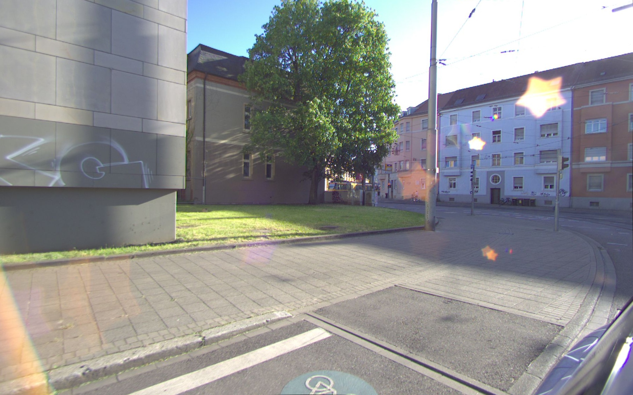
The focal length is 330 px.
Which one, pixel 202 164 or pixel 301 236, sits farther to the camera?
pixel 202 164

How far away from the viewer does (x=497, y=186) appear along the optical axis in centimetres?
4848

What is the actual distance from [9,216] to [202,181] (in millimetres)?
19195

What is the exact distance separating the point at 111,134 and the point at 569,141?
168 feet

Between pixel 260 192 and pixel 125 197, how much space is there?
21.1 m

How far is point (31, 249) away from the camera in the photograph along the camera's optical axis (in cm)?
668

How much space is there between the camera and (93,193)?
24.1 ft

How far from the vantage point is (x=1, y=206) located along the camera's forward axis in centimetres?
639

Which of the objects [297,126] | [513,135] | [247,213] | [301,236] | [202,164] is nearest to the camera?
[301,236]

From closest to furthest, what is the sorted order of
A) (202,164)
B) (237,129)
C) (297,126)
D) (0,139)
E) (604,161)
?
(0,139) < (297,126) < (202,164) < (237,129) < (604,161)

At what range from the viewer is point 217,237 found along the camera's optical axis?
8796mm

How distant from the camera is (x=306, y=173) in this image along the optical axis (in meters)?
30.2

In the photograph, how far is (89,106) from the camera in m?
7.12

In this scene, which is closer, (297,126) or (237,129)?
(297,126)

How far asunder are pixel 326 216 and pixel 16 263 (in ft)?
39.0

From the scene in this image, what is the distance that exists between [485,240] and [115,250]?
10.3 meters

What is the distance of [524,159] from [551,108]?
7.08 m

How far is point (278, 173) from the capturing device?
29992 mm

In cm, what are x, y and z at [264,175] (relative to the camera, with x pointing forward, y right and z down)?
(2903, -422, -152)

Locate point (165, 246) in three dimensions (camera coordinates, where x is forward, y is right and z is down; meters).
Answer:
(7.31, -3.27, 1.14)

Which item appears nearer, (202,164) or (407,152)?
(202,164)

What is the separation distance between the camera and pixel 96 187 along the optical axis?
7.36 metres

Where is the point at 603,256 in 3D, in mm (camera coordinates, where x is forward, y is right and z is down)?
(7897, 7018, 1461)
